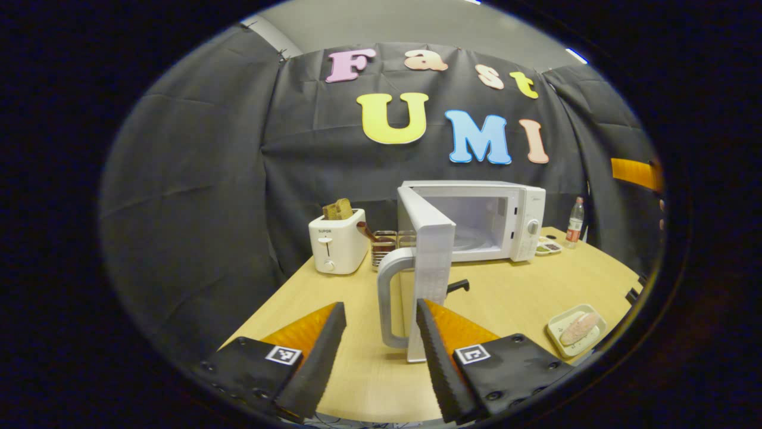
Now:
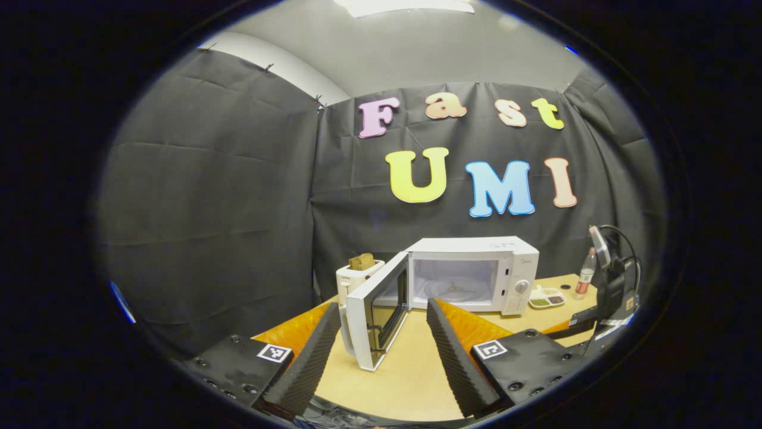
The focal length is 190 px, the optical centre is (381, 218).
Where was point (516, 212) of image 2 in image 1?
[494, 161]
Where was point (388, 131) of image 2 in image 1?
[360, 76]
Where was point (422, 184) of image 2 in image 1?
[399, 125]
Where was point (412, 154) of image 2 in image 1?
[388, 96]
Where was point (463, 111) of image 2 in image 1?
[444, 66]
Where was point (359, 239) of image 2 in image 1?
[323, 188]
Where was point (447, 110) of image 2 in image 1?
[428, 64]
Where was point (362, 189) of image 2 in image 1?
[327, 130]
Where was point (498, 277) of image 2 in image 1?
[507, 218]
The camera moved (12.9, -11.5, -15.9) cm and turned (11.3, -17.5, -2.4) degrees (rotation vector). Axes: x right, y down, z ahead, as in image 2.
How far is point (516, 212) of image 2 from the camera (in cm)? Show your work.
Match in image 1: (494, 161)
Lens distortion: too large to triangulate
Depth by eye ~ 79.8 cm
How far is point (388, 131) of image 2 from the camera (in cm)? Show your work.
Match in image 1: (360, 76)
Lens distortion: too large to triangulate
Depth by eye ~ 108.5 cm
